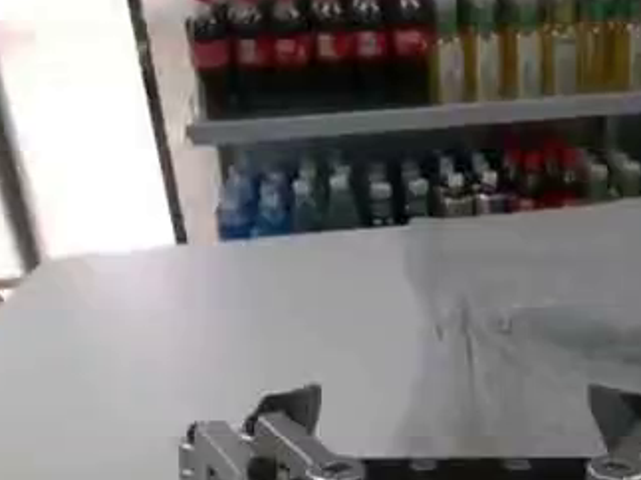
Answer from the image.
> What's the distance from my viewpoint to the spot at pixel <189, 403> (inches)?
12.5
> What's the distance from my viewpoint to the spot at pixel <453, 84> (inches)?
46.2
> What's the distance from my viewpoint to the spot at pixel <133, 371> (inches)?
13.8
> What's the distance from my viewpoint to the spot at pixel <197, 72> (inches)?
47.5
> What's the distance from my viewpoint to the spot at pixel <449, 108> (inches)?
45.7
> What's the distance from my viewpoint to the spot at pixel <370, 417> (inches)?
11.4
